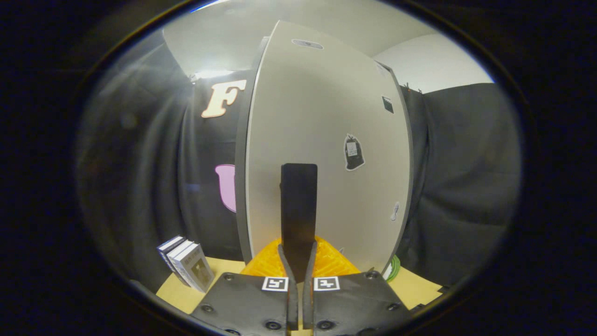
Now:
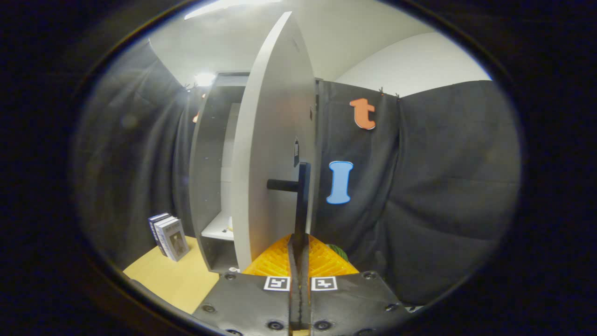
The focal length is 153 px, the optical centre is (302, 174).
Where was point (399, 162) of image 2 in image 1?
[430, 158]
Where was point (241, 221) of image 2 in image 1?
moved
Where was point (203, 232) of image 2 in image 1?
hidden
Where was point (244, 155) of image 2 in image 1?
moved
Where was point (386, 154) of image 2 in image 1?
[419, 150]
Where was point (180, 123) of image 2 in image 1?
[185, 119]
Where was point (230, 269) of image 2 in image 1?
hidden
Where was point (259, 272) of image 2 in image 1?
on the gripper
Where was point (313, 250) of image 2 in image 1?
on the gripper
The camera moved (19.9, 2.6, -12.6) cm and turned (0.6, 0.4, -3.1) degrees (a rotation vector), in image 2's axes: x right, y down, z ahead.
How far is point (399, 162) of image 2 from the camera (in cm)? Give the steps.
In image 1: (430, 158)
Lens distortion: too large to triangulate
Depth ~ 88.3 cm
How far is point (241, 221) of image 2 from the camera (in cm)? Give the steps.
In image 1: it moved, so can't triangulate
Depth ~ 10.8 cm
